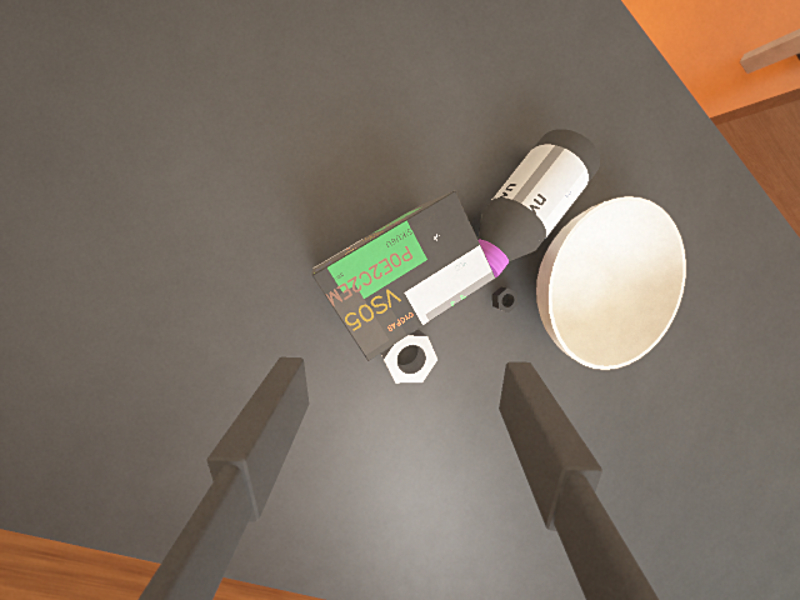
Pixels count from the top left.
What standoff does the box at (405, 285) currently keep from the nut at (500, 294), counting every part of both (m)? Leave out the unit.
0.043
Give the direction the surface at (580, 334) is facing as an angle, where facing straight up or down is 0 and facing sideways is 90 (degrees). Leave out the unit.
40
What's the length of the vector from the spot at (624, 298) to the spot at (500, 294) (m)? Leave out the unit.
0.137
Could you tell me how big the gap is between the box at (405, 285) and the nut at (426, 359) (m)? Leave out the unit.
0.014
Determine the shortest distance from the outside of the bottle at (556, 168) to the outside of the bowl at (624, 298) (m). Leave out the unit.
0.008
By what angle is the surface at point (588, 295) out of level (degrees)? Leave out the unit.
0
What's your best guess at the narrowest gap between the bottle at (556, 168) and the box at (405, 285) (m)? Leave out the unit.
0.008
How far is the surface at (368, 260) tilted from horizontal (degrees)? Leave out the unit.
0
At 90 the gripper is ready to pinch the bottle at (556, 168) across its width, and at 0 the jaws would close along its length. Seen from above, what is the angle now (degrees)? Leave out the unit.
51
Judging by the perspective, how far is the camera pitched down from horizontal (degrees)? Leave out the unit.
72
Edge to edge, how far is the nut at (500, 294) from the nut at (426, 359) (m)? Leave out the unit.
0.070
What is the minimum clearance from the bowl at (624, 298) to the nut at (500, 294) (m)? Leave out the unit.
0.015
